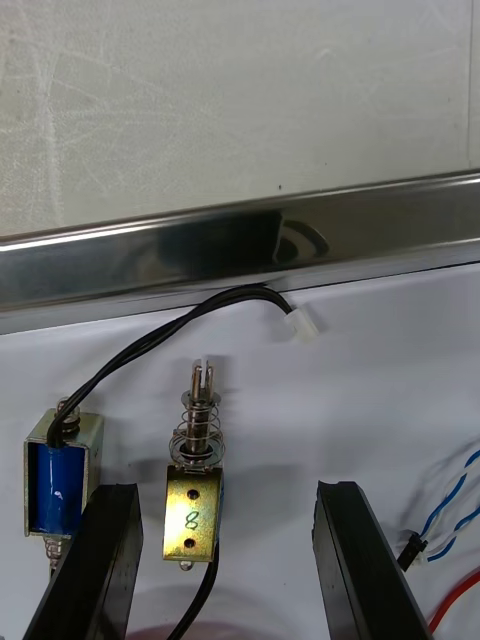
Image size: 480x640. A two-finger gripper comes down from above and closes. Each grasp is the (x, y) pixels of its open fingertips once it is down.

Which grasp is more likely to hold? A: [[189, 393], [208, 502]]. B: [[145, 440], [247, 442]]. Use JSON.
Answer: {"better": "B", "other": "too_narrow"}

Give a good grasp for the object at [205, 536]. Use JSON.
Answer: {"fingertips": [[128, 455], [262, 459]]}

